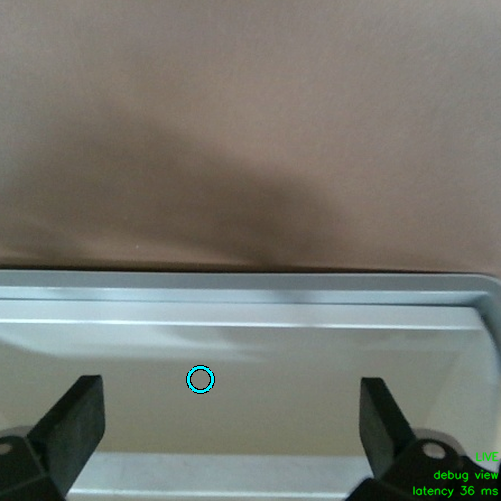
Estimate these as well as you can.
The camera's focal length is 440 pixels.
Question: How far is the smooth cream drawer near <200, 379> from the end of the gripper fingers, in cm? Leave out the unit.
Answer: 6.1

